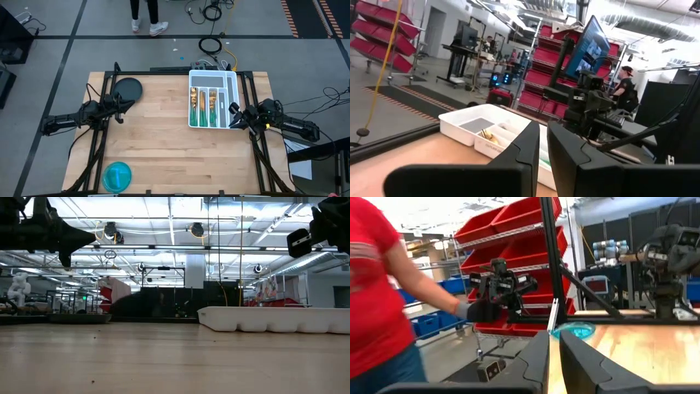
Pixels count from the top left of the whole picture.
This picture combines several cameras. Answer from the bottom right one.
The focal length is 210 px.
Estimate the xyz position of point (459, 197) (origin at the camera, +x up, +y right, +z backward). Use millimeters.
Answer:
(1881, -1258, -4119)

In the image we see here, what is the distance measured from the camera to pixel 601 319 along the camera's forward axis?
0.766 metres

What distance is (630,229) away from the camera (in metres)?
4.259

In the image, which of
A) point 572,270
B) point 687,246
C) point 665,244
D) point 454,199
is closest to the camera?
point 687,246

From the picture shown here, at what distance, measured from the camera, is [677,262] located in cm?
47.1

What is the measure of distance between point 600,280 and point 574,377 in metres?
2.739

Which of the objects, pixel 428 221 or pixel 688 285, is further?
pixel 428 221

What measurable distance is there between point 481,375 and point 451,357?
264.7 cm

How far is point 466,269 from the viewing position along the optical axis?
2339 mm

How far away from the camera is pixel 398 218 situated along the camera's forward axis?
4163mm

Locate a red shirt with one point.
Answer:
(364, 282)

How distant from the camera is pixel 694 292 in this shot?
7.486ft

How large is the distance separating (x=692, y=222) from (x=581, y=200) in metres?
2.301

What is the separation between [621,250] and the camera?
2.920 metres

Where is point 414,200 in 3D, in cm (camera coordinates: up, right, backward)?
(183.4, -214.6, -417.6)

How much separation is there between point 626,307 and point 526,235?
1.806 m

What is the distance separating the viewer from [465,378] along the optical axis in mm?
2238

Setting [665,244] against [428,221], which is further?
[428,221]
